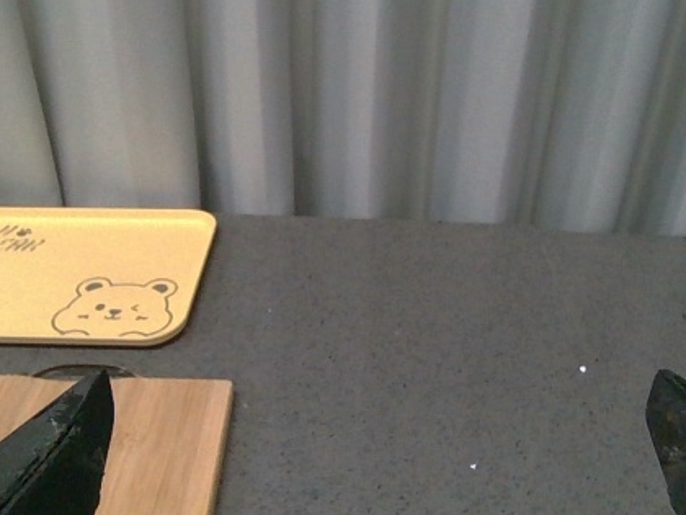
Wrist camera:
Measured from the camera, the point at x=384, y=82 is sixty-seven centimetres away.
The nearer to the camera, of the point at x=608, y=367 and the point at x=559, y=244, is the point at x=608, y=367.
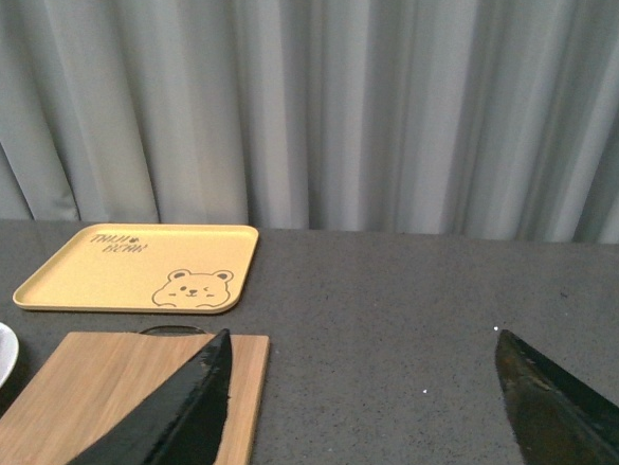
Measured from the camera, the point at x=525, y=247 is sixty-nine centimetres away.
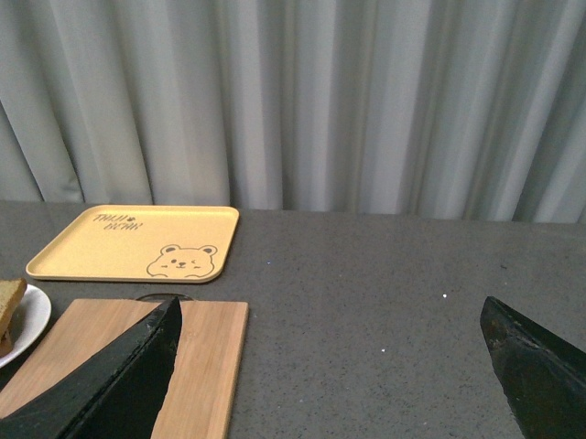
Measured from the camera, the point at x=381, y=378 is forty centimetres away.
